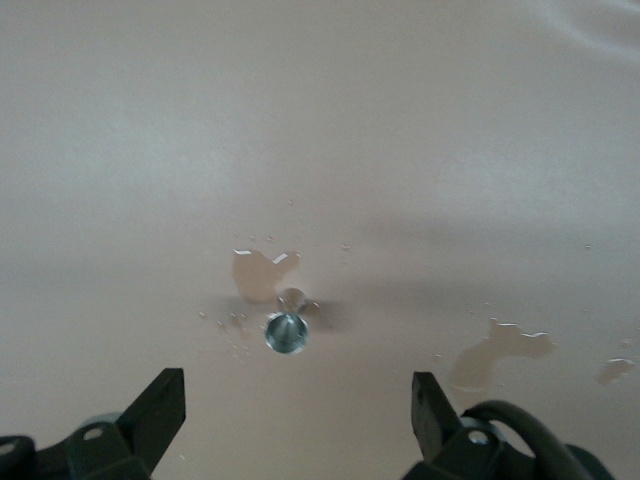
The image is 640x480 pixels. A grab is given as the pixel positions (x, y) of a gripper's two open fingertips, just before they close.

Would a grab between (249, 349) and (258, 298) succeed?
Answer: No

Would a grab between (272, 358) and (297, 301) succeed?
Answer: Yes

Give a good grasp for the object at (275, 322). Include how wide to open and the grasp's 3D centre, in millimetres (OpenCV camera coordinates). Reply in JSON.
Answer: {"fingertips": [[256, 327], [315, 335]], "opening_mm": 81, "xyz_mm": [-51, 121, 538]}

